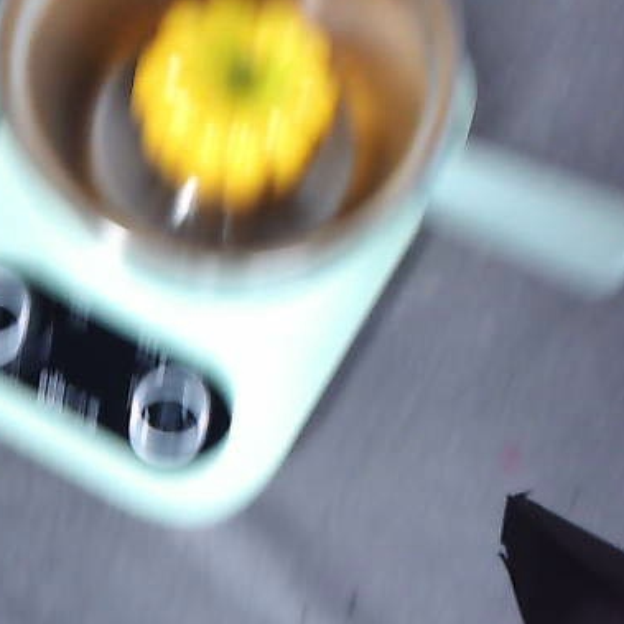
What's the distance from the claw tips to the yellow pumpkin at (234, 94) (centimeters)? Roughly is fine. 20 cm
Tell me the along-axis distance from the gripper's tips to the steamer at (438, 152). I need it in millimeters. 148 mm
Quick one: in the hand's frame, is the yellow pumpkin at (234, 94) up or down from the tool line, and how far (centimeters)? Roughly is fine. 6 cm up
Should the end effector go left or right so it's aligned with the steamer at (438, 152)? right
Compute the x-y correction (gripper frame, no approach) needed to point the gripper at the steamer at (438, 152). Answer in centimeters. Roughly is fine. 7 cm right and 4 cm up
